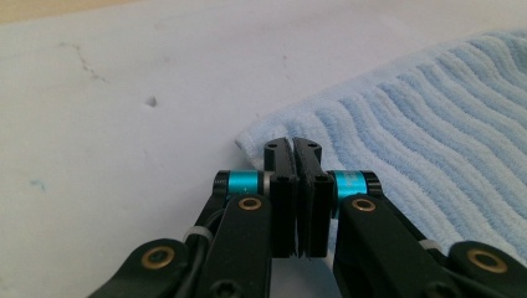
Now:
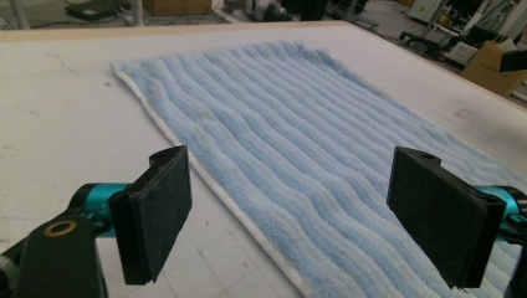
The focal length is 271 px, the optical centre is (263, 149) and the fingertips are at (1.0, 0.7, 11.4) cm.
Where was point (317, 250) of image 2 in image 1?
out of view
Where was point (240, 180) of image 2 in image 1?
out of view
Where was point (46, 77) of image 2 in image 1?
[59, 95]
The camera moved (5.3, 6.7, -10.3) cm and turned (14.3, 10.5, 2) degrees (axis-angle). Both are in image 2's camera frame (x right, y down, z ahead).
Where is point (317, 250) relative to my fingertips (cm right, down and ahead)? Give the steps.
In image 1: out of view, so can't triangulate
Estimated depth ≈ 15.6 cm
Right of the camera = (x - centre x) · depth / focal length = (317 - 263) · 15.6 / 271 = 3.1 cm
Down from the camera = (y - centre y) · depth / focal length = (250 - 149) · 15.6 / 271 = 5.8 cm
Offset = (right, down, depth) - fingertips = (3.1, 5.8, 15.6) - (1.0, 0.7, 11.4) = (2.1, 5.1, 4.2) cm
Would closing now pinch that exact spot? no
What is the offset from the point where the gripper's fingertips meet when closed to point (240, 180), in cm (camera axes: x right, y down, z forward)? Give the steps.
In image 1: out of view, so can't triangulate
Estimated depth ≈ 18.2 cm
Right of the camera = (x - centre x) · depth / focal length = (240 - 263) · 18.2 / 271 = -1.5 cm
Down from the camera = (y - centre y) · depth / focal length = (180 - 149) · 18.2 / 271 = 2.1 cm
Offset = (right, down, depth) - fingertips = (-1.5, 2.1, 18.2) - (1.0, 0.7, 11.4) = (-2.5, 1.4, 6.8) cm
Would closing now pinch that exact spot? no
